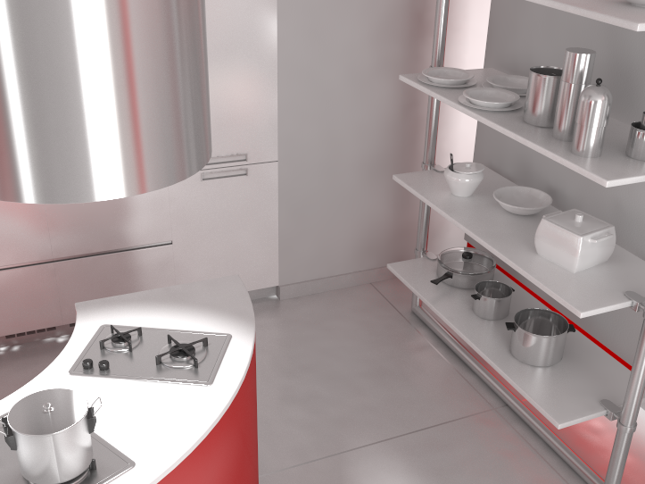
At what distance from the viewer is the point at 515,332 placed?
3.42m

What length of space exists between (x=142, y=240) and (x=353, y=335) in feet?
4.07

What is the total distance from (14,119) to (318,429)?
233 centimetres

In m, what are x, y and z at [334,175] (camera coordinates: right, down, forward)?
(0.07, -0.38, 4.51)

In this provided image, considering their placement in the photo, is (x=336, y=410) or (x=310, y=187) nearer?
(x=336, y=410)

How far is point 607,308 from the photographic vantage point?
2.85m

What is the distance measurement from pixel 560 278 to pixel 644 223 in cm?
50

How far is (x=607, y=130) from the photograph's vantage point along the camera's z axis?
3090 mm

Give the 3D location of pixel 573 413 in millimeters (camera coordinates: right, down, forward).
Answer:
(1004, 684, 3096)

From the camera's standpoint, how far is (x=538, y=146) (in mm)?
2898

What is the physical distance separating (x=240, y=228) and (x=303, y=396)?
1.06 m

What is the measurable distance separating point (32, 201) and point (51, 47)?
0.34 m

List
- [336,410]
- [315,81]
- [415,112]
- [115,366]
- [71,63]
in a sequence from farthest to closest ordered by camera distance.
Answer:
[415,112] > [315,81] > [336,410] > [115,366] > [71,63]

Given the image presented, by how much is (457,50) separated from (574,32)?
1104 mm

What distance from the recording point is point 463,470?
3388 millimetres

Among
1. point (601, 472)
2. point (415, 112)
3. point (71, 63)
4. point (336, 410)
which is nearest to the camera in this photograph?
point (71, 63)

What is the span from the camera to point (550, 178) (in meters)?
3.76

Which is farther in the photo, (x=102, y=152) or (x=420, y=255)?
(x=420, y=255)

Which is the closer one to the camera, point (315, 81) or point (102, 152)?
point (102, 152)

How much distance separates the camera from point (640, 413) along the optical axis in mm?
3757

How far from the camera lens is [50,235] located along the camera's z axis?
401 centimetres

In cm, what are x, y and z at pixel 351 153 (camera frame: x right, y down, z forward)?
(17, -50, 450)

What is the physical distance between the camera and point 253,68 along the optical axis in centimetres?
407
